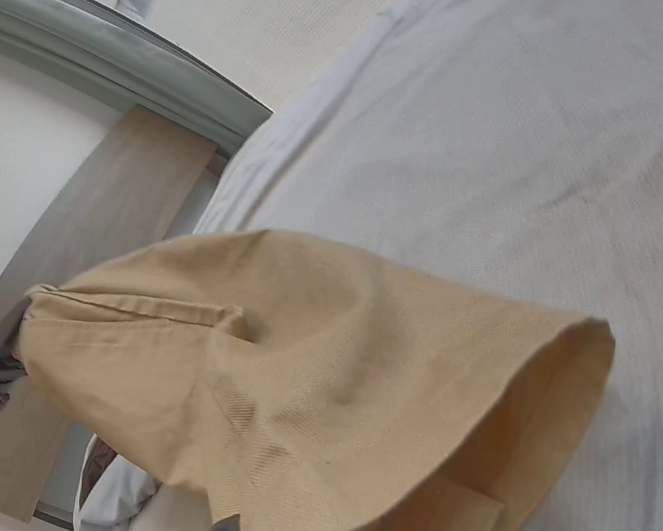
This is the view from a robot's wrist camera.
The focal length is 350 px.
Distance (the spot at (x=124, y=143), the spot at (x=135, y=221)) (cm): 34
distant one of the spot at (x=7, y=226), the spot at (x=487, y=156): spot at (x=7, y=226)
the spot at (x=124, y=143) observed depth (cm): 114
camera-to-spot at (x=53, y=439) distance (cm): 65
